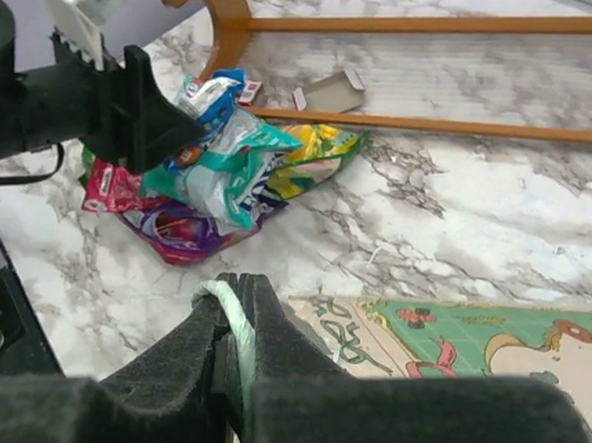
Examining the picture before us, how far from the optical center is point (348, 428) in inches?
1.29

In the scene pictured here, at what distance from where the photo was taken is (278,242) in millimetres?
553

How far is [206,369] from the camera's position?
8.1 centimetres

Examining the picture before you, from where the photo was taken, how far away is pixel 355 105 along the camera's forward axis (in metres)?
0.632

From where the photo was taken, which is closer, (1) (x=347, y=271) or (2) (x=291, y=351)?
(2) (x=291, y=351)

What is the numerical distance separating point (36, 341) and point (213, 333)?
20.67 inches

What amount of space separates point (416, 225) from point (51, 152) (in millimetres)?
503

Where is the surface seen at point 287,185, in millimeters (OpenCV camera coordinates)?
(-9, -37, 559)

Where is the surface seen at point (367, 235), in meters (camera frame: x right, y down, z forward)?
(0.069, 0.013, 0.533)

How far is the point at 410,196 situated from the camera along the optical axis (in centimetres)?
54.9

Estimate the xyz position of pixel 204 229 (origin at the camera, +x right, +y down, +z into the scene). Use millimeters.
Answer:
(-92, 8, 540)

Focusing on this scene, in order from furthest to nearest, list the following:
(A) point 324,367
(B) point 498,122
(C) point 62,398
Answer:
(B) point 498,122 → (A) point 324,367 → (C) point 62,398

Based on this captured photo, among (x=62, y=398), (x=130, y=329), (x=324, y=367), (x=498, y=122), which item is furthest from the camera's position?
(x=498, y=122)

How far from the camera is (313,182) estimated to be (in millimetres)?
564

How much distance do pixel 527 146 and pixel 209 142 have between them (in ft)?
1.035

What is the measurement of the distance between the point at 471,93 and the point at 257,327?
0.572 meters

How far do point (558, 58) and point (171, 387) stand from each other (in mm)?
652

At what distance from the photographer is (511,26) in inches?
25.32

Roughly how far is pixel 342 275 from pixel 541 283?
0.555ft

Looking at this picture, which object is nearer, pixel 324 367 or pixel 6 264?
pixel 324 367

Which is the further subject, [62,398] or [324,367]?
[324,367]

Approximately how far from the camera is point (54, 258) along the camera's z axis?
24.04 inches

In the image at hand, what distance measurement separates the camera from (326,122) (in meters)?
0.613
